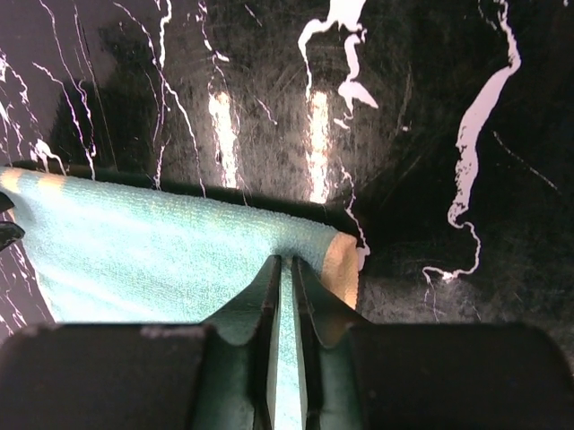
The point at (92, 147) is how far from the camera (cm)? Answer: I'd say 18.3 centimetres.
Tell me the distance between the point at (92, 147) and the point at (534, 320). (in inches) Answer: 8.3 inches
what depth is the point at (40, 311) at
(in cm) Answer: Somewhere near 32.1 centimetres.
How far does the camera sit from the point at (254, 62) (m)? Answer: Somewhere near 0.122 metres.
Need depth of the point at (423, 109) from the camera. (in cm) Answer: 10.5 centimetres or so.
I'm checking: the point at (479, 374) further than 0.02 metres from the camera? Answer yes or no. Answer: Yes
